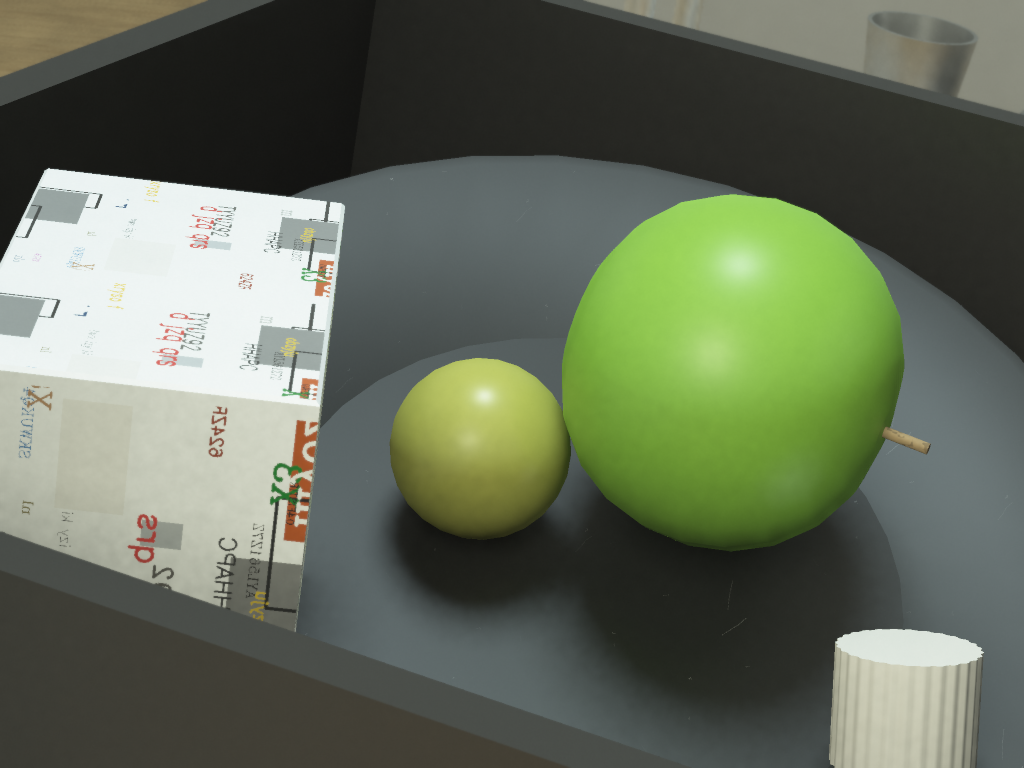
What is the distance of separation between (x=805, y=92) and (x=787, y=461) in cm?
19.5

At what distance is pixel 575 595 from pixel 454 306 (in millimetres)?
88

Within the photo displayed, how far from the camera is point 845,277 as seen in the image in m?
0.617

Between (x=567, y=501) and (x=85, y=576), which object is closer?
(x=85, y=576)

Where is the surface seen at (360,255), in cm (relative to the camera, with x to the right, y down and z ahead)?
(-3.6, -3.1, 70.2)

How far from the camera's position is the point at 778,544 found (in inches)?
26.27

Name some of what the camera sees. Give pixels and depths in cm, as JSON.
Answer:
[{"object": "cap", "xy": [905, 700], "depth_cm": 59.6}]

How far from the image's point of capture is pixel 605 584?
653 mm

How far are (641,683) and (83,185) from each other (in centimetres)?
15.9

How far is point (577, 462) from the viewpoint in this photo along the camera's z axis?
67.6 centimetres

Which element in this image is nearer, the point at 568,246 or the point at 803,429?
the point at 803,429

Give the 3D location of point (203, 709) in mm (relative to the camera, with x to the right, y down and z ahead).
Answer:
(-45, 48, 431)

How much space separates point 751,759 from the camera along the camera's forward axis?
0.625 m

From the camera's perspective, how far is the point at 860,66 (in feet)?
14.198

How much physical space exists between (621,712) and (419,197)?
0.152 meters

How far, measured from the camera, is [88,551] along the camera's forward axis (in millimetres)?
512

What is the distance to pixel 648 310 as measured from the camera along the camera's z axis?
2.003 ft
